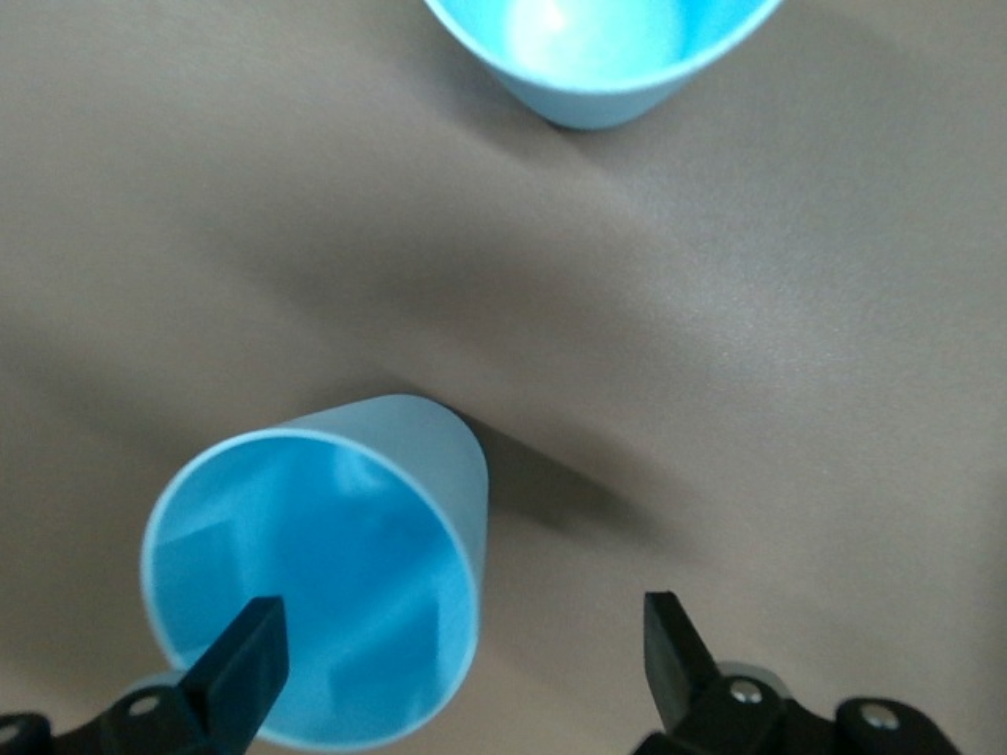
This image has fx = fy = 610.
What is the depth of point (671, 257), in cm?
19.0
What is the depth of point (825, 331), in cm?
18.9
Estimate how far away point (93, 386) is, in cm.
21.9
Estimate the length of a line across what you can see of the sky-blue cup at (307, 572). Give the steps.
True span ≈ 8.0 cm
Edge pixels: (142, 572), (482, 572)
Span in pixels = 482 - 142 = 340 px
